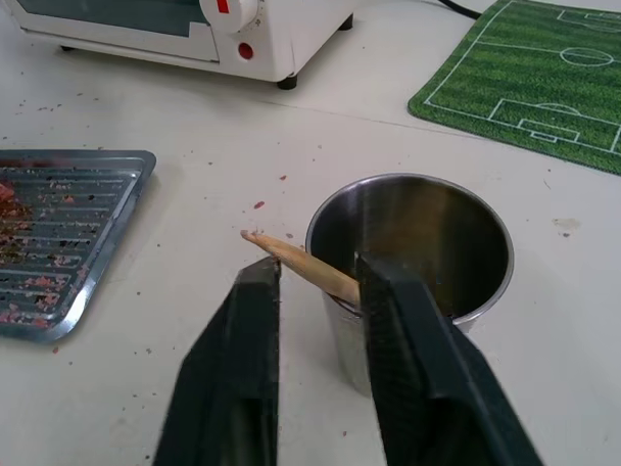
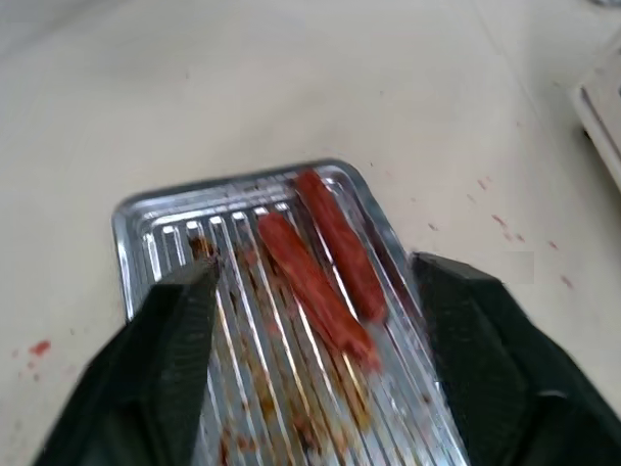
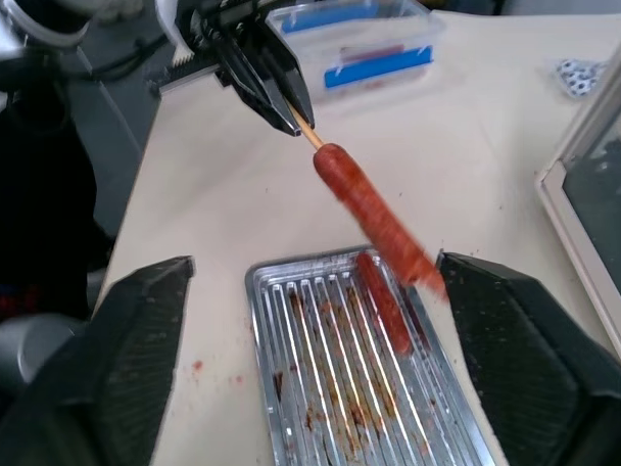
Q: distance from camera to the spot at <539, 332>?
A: Its depth is about 6.4 centimeters.
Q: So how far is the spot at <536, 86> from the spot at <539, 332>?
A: Roughly 56.3 centimeters.
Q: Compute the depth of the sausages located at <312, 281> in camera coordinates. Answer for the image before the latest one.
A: 18.5 centimeters, roughly.
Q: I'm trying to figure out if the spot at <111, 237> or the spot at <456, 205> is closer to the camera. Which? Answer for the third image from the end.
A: The closer one is the spot at <456, 205>.
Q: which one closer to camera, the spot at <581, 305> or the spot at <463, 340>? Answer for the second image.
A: It's the spot at <463, 340>.
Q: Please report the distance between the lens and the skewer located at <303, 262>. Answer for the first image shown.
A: 11.0 centimeters from the camera.
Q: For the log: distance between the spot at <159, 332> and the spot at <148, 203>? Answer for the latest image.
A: 34.6 centimeters
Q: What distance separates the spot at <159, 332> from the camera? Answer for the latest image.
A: I'd estimate 7.5 centimeters.
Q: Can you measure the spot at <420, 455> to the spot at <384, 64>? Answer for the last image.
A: 41.7 centimeters
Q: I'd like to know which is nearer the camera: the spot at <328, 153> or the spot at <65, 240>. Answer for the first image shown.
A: The spot at <65, 240>, by the look of it.
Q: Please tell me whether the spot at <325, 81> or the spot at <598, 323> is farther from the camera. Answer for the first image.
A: The spot at <325, 81>, by depth.
